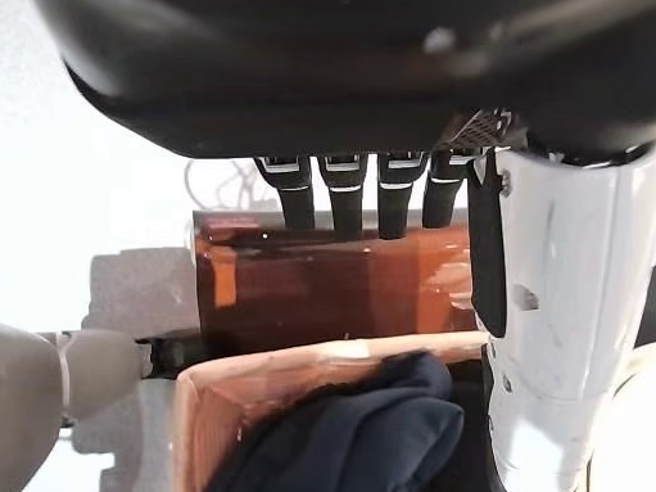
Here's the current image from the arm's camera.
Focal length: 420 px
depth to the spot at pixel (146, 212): 49.4 centimetres
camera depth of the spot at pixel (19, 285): 47.2 centimetres
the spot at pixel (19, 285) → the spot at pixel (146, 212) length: 14.9 centimetres
